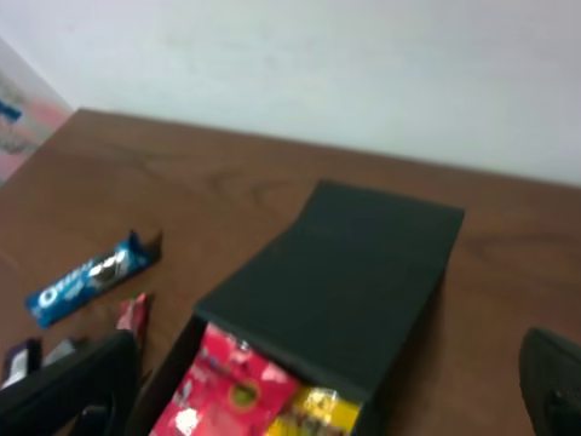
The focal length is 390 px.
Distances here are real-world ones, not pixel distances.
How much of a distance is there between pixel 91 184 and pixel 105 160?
2.32 inches

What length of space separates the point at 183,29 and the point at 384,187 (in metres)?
0.379

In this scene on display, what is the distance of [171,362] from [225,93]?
0.432 metres

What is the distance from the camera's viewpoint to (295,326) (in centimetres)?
36.5

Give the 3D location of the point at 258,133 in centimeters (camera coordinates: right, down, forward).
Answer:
(-5.2, -14.1, 66.3)

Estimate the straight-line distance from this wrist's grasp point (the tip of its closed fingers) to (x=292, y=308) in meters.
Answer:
0.296

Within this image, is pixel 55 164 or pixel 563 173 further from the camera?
pixel 55 164

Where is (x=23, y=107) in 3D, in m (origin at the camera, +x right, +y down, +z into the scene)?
(-0.701, -0.293, 1.088)

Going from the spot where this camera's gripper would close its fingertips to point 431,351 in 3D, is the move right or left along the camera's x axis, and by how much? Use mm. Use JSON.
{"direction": "right", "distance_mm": 130}

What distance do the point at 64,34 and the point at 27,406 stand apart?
35.74 inches

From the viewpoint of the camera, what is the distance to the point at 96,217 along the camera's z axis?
2.253 ft

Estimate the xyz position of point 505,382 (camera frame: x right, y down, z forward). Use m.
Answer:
(0.192, 0.147, 0.334)

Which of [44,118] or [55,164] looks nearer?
[55,164]

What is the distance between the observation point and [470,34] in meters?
0.368

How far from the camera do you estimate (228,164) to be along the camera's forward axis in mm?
644

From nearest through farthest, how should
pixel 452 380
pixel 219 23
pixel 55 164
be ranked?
pixel 452 380 < pixel 219 23 < pixel 55 164

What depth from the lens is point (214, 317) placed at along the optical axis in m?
0.389

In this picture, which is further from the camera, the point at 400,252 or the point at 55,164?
the point at 55,164

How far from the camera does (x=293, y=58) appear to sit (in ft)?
1.703

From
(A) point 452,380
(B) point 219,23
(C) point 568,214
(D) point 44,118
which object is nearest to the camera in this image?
(A) point 452,380

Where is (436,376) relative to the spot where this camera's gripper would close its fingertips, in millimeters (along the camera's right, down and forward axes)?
(130, 114, 263)

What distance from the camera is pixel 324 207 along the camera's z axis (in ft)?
1.697

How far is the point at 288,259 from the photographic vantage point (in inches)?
17.89

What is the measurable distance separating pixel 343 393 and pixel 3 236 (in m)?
0.721

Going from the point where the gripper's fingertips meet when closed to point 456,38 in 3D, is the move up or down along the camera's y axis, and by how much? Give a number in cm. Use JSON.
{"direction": "up", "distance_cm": 21.5}

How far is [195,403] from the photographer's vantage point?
368 mm

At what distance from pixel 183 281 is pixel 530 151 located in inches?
18.13
